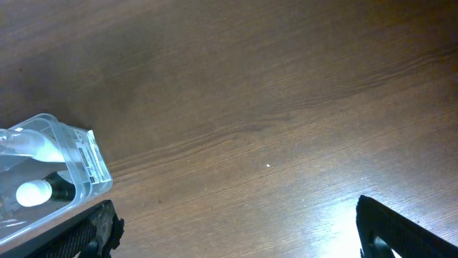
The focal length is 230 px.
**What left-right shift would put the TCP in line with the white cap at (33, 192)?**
Looks like 0.237 meters left.

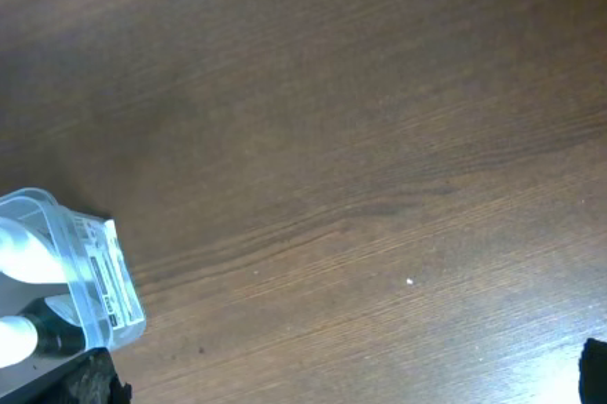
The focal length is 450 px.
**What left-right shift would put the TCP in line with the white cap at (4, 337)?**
Looks like 0.210 meters left.

